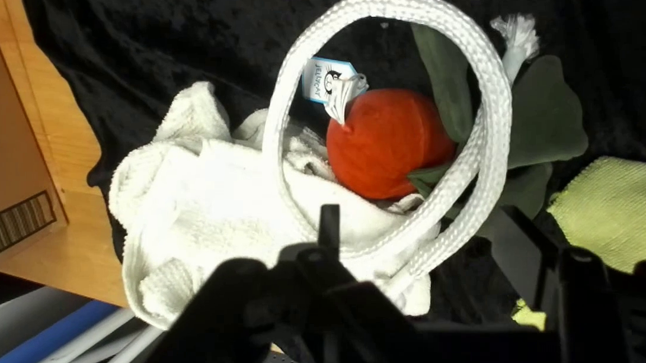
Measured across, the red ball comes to 7.2 cm.
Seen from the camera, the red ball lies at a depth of 25.2 cm.
